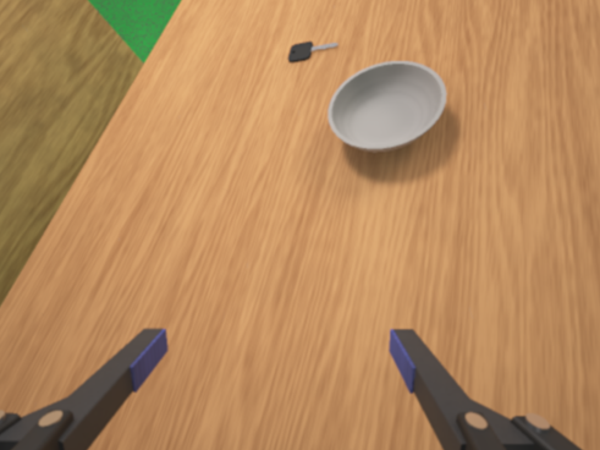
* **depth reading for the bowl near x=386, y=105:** 23.8 centimetres
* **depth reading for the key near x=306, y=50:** 30.2 centimetres
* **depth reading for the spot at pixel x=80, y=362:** 23.6 centimetres
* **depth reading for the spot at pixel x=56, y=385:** 23.4 centimetres
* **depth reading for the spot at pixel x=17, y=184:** 48.0 centimetres
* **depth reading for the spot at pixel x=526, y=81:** 21.1 centimetres
